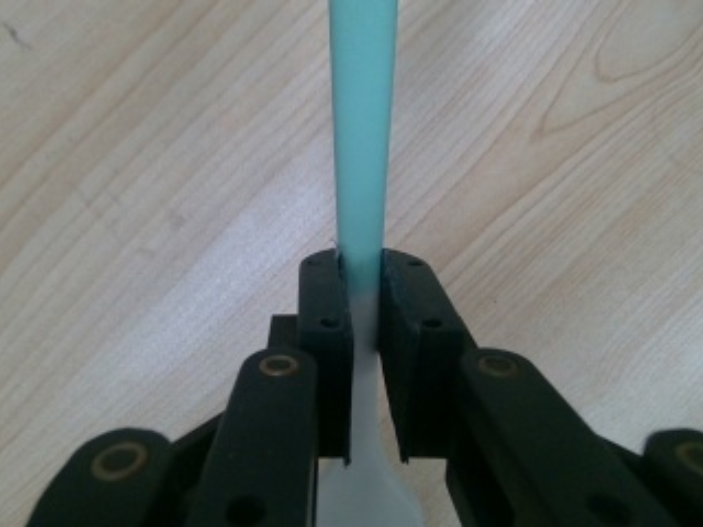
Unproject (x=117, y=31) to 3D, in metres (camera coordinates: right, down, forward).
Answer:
(-0.090, -0.089, 0.175)

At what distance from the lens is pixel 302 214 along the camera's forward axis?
0.563 ft

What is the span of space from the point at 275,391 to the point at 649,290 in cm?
15.2

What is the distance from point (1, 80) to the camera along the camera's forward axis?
174 millimetres

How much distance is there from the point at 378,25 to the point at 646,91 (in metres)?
0.14

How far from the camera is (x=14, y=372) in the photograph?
0.554 feet

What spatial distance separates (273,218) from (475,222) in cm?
7.2

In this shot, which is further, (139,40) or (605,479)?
(139,40)

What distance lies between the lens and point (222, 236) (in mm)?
171

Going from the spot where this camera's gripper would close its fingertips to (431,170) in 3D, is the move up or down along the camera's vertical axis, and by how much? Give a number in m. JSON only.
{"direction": "up", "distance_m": 0.041}

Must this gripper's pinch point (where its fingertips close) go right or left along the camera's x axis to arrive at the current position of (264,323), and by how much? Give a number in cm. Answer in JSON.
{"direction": "left", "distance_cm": 3.1}

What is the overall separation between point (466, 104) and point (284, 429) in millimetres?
147

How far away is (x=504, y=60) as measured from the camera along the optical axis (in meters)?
0.17

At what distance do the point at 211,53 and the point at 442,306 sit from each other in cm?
14.2

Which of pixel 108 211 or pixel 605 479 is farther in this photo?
pixel 108 211

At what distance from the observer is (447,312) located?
83 mm

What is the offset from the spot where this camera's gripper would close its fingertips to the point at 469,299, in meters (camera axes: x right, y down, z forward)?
(0.040, 0.005, 0.056)

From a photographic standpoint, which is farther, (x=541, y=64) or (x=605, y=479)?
(x=541, y=64)

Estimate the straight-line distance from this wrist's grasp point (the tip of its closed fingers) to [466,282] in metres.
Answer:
0.07

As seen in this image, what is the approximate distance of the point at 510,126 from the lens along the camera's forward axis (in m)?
0.17

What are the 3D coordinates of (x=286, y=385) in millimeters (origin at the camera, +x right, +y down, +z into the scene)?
(-9, 17, 68)

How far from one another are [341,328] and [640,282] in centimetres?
13.5

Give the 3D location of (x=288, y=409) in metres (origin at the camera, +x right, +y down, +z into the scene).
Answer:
(-0.008, 0.019, 0.063)

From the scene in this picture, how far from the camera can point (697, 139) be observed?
0.17 meters

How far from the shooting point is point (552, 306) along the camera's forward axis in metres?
0.17
